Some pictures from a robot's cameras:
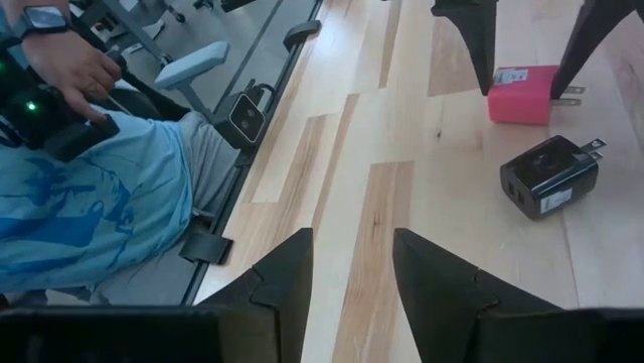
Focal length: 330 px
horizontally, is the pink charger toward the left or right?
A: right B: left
A

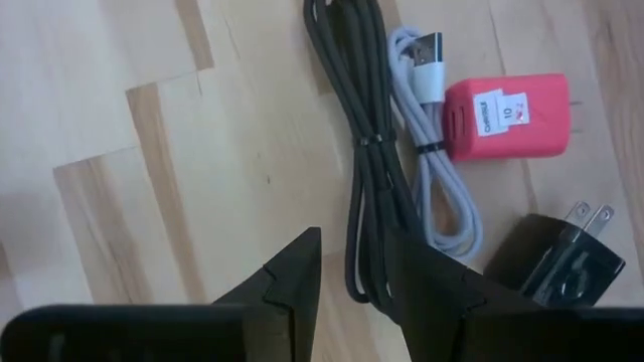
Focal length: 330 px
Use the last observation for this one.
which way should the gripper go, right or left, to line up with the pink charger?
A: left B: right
B

